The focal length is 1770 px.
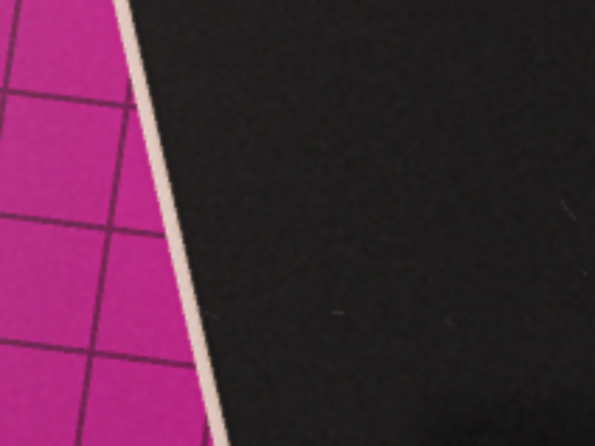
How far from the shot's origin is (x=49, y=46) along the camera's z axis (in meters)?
0.233

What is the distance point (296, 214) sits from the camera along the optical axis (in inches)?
8.57

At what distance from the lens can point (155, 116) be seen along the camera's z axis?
222mm

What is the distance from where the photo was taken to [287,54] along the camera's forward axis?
8.68 inches

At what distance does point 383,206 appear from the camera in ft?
0.711

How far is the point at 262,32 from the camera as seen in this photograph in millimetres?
221
